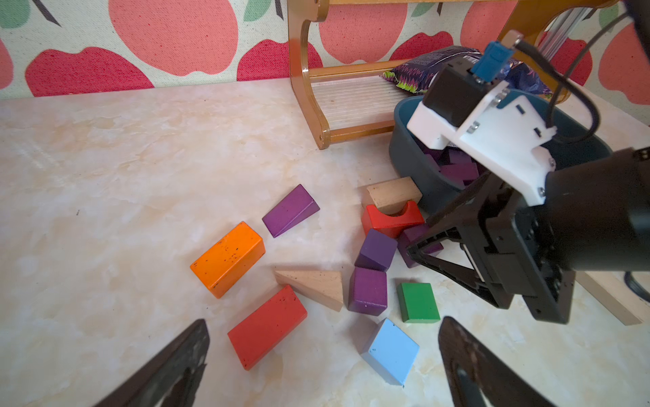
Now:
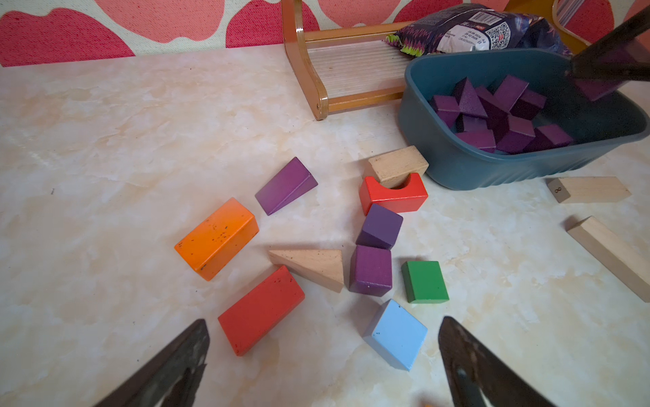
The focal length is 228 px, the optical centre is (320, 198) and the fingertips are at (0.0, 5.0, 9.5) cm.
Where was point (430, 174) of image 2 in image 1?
[421, 204]
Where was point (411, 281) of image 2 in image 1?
[405, 301]
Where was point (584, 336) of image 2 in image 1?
[568, 357]
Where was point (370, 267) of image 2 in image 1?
[367, 288]
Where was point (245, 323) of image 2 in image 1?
[252, 339]
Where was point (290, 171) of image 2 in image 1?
[295, 196]
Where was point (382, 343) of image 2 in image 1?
[378, 359]
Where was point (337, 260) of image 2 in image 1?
[337, 281]
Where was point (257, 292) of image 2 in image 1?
[263, 310]
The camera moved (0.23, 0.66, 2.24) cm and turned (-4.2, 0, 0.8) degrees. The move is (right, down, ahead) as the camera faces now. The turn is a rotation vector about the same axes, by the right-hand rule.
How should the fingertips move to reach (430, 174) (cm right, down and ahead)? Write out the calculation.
Match in image 1: (421, 204)
Lens distortion: small, but non-square pixels can throw off triangulation
Depth by eye ≈ 25.1 cm
Right of the camera ≈ 12.1 cm
Down from the camera ≈ -2.4 cm
Offset = (right, down, depth) − fingertips = (12.1, -2.4, 25.1) − (0.0, 5.0, 9.5) = (12.1, -7.4, 15.6) cm
Would the fingertips close on that exact spot? no
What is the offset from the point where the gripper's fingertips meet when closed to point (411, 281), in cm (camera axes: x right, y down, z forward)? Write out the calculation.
Match in image 1: (405, 301)
Lens distortion: small
Without the rotation = (405, 301) rotated by (4.2, 0, -0.8) degrees = (404, 280)
Parallax in x = 404 − 411 = -7 px, too small to triangulate
Depth by eye ≈ 19.1 cm
Right of the camera ≈ 7.6 cm
Down from the camera ≈ 6.5 cm
Offset = (right, down, depth) − fingertips = (7.6, 6.5, 19.1) − (0.0, 5.0, 9.5) = (7.6, 1.5, 9.6) cm
Would the fingertips close on that exact spot? no
